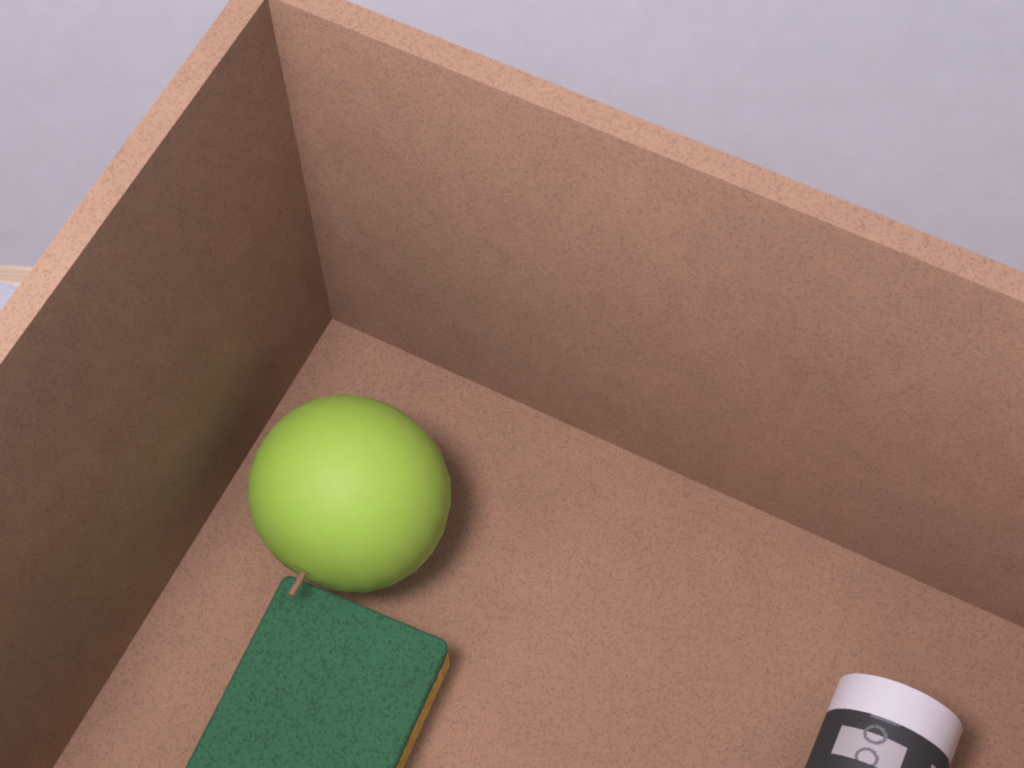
- Tell me the distance from the viewpoint to point <557, 0>. Report lengths in inches. Digits only.
= 38.9
- What is the distance between the camera and point <687, 283> in inches? Digits only.
= 20.0
- Say how far point <557, 0> is from point <464, 187>. Report lengths in inches. Digits only.
= 19.8
- what depth is point <599, 627> at
Report lengths in inches. Digits only.
= 24.1
- Does point <835, 84> or point <197, 320> sit farther from the camera?
= point <835, 84>
- Are the camera and point <464, 187> separated by more than 44 inches? Answer yes or no.
= no
- I want to know how far point <317, 384> is from the camera. Report lengths in inches. Digits only.
= 25.9
